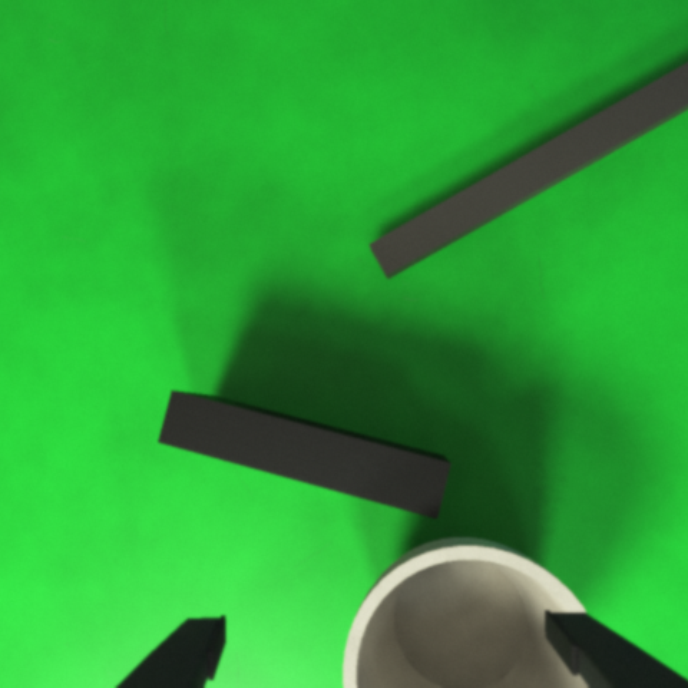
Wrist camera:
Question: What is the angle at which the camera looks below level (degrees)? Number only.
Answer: 82

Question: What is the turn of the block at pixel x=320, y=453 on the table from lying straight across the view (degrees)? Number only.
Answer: 14

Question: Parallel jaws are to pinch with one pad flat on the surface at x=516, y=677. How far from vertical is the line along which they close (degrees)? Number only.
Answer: 72

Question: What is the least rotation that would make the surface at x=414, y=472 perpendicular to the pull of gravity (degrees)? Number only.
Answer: 0

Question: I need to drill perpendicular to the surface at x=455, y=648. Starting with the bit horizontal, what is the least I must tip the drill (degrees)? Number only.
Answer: 90

